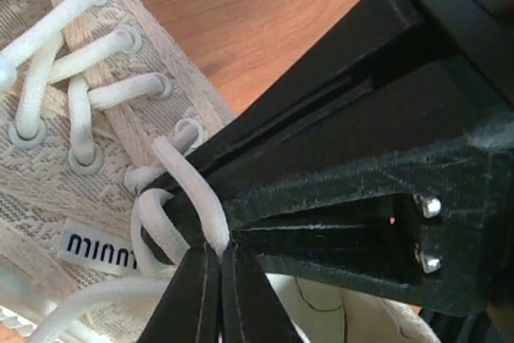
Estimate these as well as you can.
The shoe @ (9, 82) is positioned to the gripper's left.
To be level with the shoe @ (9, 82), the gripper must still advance 2.7 cm.
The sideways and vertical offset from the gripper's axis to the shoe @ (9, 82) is 4.8 cm left and 3.1 cm up.
